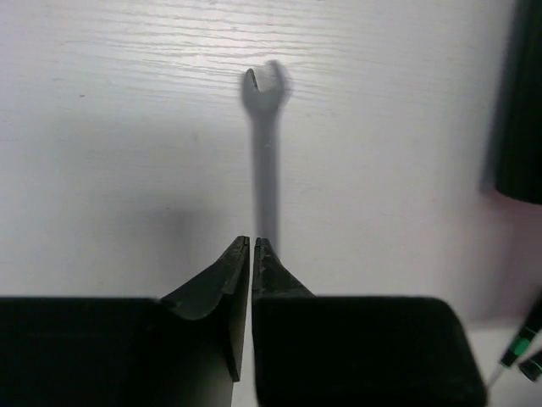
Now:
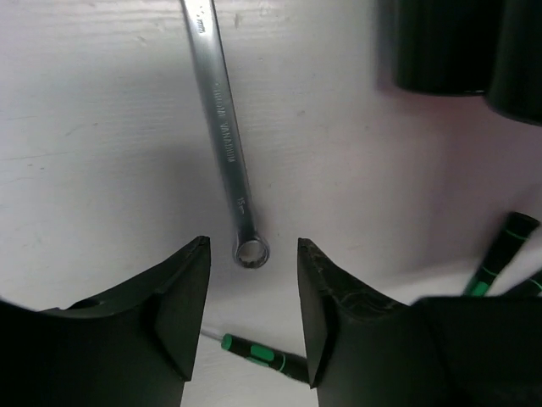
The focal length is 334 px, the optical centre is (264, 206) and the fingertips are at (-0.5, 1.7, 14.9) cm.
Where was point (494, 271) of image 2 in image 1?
[534, 330]
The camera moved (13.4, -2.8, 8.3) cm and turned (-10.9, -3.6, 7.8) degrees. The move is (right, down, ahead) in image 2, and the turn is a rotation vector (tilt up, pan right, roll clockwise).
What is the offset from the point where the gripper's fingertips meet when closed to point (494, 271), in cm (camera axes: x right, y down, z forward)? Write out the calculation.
Same point in image 1: (534, 330)
Lens distortion: small
Corrected for the turn = (534, 330) rotated by (10.9, 3.6, -7.8) degrees = (569, 228)
Shift in x = 569 - 494 = 75 px
Pixels from centre = 569 - 264 = 305 px
Depth = (focal length * move right - pixels from centre * move ahead) / shift = (334 * 13.4 - 305 * 8.3) / 75 = (4475.6 - 2531.5) / 75 = 1944.1 / 75 = 25.9 cm
Right of the camera ≈ 18.1 cm
Down from the camera ≈ 5.1 cm
From the fingertips = (right, down, depth) - fingertips = (18.1, 5.1, 25.9) - (-0.5, 1.7, 14.9) = (18.6, 3.4, 11.0) cm
Between the fingers? no
